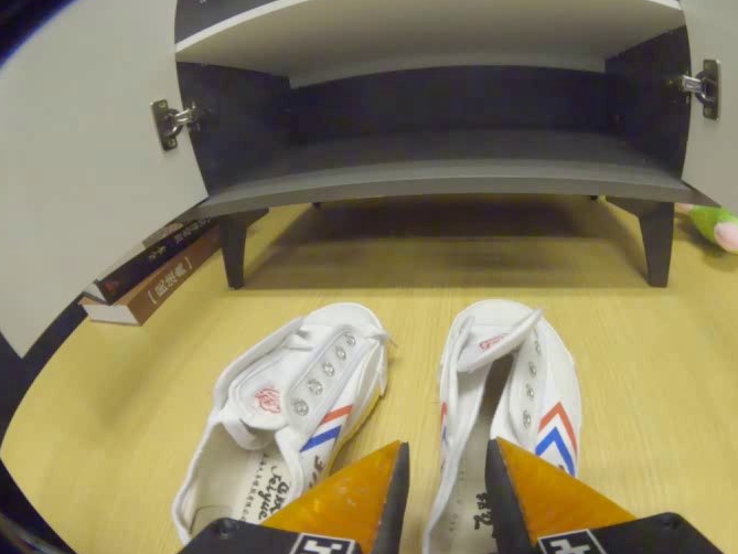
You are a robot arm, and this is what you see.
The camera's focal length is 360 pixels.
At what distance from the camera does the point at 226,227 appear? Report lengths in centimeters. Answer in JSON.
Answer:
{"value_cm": 35.3}
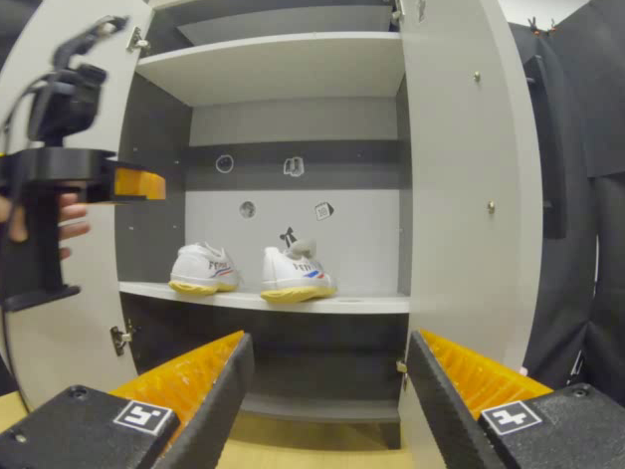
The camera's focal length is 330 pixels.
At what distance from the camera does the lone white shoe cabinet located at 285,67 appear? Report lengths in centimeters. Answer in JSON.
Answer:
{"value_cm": 51.0}
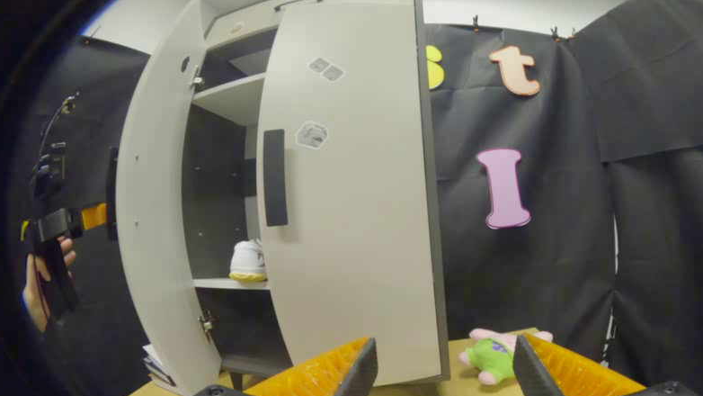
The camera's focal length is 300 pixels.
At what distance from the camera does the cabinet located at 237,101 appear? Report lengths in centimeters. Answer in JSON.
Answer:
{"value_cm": 62.6}
